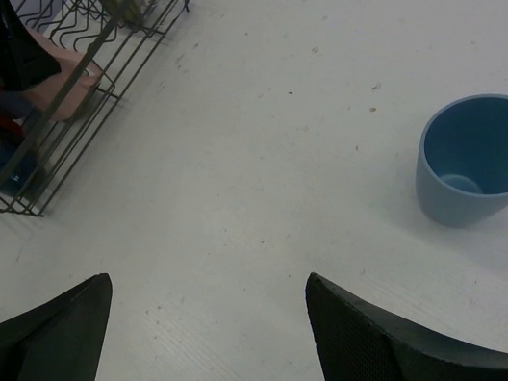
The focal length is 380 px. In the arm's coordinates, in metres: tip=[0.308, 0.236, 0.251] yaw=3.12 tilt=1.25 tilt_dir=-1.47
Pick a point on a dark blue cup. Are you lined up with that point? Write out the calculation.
Dark blue cup: at (464, 158)
Going straight down, the gripper lands at: (298, 329)
Gap right in the picture ~ 0.157 m
Gap up in the picture ~ 0.134 m
Picture right, in the arm's axes = (cos(yaw), sin(yaw)) = (cos(3.12), sin(3.12)) = (-1.000, 0.022)
Picture up, in the arm's axes = (-sin(yaw), cos(yaw)) = (-0.022, -1.000)
Move = gap right * picture right + gap up * picture up = 0.157 * (-1.000, 0.022) + 0.134 * (-0.022, -1.000) = (-0.160, -0.131) m
Goal = tip + move = (0.308, 0.236) + (-0.160, -0.131) = (0.148, 0.105) m
Distance to move = sqrt((-0.160)**2 + (-0.131)**2) = 0.207 m
Lined up (within 0.02 m)? 0.207 >= 0.02, so no
